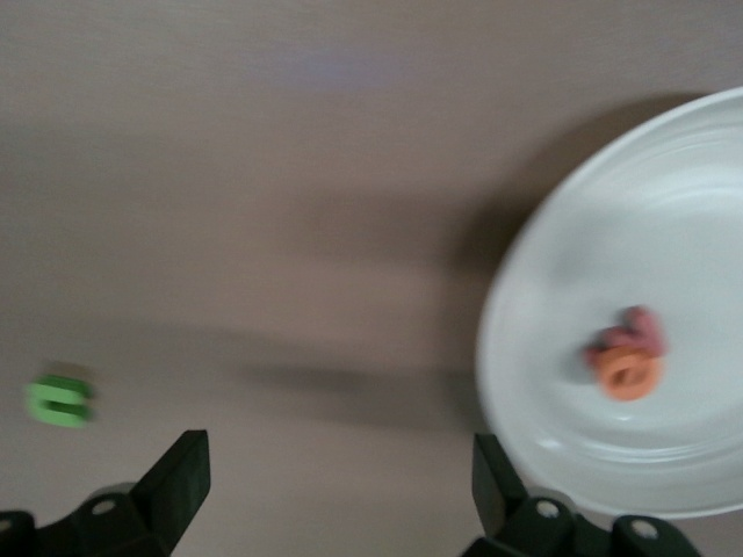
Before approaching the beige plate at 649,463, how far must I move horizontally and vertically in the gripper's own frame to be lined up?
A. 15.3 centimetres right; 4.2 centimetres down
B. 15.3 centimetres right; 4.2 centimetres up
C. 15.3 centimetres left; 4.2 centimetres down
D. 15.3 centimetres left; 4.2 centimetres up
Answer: A
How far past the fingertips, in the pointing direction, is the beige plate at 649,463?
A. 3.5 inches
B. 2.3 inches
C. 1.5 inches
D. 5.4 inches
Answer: B
